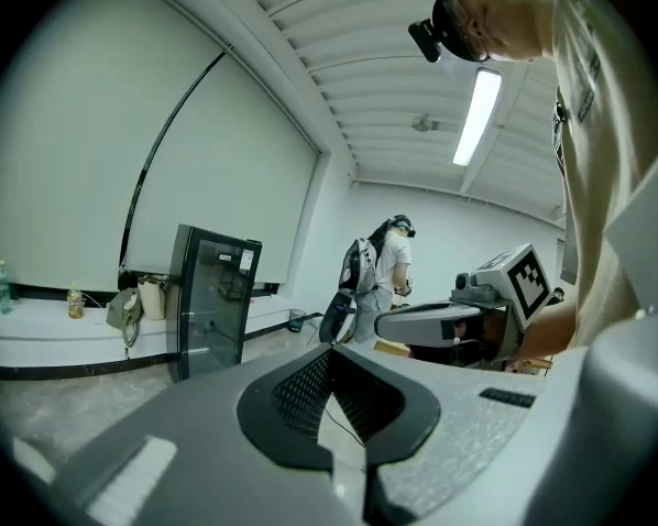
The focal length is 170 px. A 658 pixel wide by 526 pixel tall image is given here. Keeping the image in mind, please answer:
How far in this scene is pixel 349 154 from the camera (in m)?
2.431

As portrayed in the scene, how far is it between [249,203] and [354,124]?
5.593ft

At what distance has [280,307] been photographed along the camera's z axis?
1.996 meters

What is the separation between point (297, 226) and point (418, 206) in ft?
6.527

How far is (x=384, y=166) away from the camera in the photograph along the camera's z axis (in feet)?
8.335

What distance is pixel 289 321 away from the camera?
7.177 feet

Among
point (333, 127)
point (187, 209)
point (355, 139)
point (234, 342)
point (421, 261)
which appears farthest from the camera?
point (421, 261)

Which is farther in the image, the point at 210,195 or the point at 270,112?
the point at 270,112

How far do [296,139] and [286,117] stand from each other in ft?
0.956

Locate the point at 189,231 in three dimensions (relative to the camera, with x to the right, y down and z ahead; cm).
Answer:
(-60.2, -13.6, 59.5)

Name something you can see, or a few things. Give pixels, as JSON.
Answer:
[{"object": "ceiling strip light", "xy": [474, 116]}]

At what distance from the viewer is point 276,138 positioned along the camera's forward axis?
1496mm

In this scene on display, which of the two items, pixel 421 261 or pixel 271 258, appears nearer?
pixel 271 258

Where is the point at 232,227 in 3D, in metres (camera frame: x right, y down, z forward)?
(-0.882, -0.328, 1.394)

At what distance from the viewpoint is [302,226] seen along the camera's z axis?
2157 mm

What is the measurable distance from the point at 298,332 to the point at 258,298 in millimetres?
732

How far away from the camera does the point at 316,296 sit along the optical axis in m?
2.710

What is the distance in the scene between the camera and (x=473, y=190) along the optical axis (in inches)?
79.87
